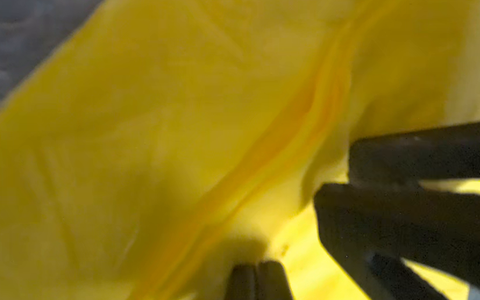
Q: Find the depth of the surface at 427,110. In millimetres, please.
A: It's 96 mm away.
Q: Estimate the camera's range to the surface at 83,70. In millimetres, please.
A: 64 mm, roughly.
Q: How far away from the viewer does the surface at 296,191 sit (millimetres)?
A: Roughly 93 mm.
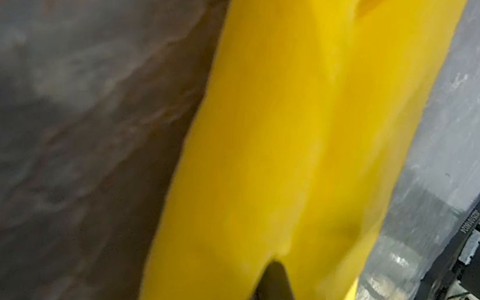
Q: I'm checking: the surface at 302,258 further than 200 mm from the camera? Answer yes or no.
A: No
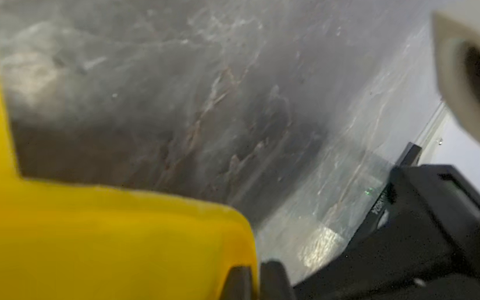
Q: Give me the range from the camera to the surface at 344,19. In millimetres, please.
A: Close to 150 mm.
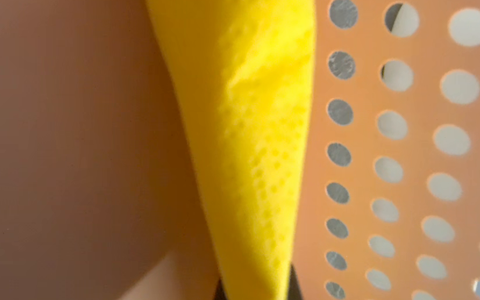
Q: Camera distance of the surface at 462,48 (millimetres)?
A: Around 83 mm.
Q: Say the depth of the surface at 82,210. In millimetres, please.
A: Around 77 mm.
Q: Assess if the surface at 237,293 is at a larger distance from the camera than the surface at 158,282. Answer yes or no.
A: No
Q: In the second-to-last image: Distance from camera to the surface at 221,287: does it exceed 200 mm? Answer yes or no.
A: No
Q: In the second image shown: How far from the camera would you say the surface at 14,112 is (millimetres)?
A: 47 mm from the camera.
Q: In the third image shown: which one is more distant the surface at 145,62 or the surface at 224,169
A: The surface at 224,169, I'd say.
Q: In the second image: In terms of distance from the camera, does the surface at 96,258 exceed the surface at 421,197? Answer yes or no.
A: No
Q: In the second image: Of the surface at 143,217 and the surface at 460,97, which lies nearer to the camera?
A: The surface at 143,217, by the look of it.
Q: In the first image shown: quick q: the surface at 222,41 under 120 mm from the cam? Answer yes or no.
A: Yes
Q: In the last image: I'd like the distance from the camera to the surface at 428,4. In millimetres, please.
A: Around 81 mm.
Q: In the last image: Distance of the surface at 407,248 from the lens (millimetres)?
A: 124 mm from the camera.
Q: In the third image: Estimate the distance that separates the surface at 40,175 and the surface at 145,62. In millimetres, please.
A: They're about 28 mm apart.
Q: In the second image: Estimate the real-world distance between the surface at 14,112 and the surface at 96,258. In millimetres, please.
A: approx 30 mm
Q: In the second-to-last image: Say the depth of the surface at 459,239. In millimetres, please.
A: Roughly 124 mm from the viewpoint.
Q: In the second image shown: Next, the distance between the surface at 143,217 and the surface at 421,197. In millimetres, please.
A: Roughly 188 mm.
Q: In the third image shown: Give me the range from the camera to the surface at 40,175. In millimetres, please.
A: It's roughly 75 mm from the lens.
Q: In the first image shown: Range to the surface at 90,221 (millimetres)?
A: Close to 76 mm.
